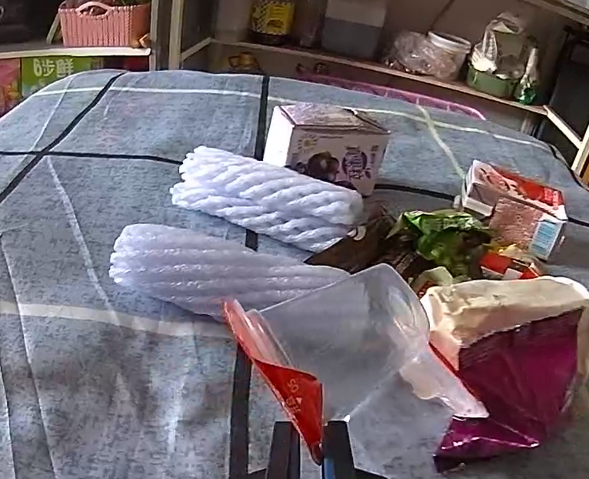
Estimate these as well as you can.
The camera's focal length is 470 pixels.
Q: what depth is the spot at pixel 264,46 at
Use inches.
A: 48.9 in
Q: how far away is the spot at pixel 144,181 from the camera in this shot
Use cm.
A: 29.8 cm
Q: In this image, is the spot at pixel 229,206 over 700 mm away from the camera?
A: no
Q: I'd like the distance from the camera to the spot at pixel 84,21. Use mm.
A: 941 mm
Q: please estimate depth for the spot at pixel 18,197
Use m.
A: 0.266 m
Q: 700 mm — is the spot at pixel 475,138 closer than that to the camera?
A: yes
